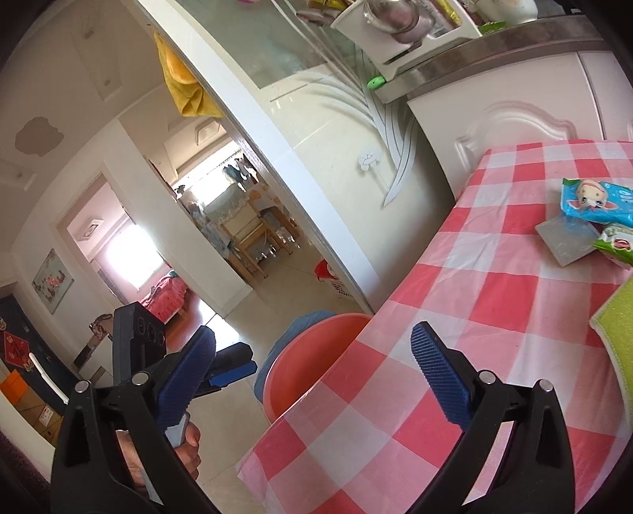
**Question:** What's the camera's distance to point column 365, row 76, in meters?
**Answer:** approximately 0.45 m

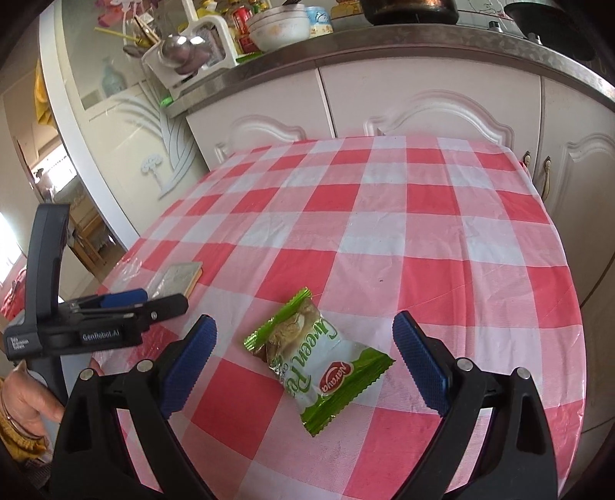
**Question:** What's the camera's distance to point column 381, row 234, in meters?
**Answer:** approximately 0.20 m

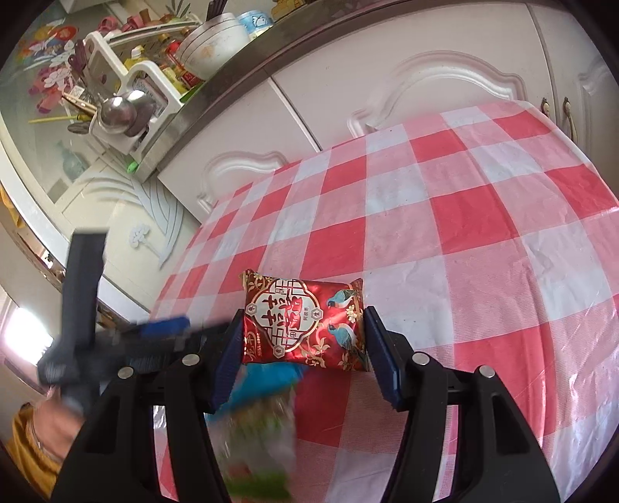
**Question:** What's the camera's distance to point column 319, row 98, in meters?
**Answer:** approximately 0.28 m

